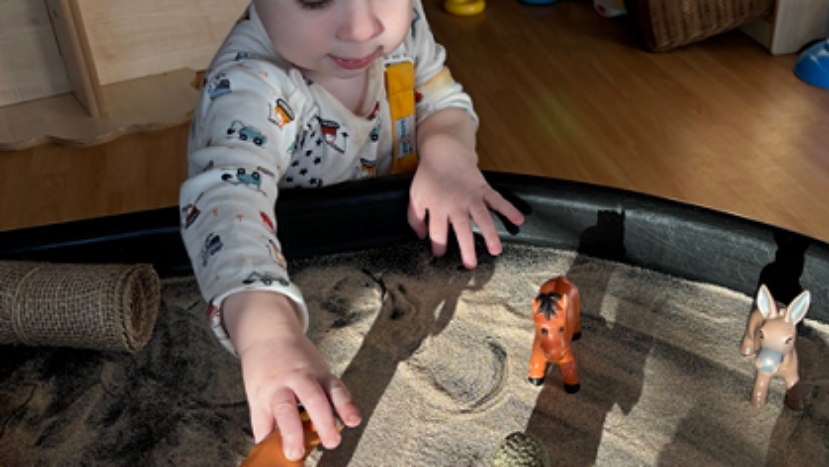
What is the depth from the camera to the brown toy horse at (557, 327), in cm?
85.6
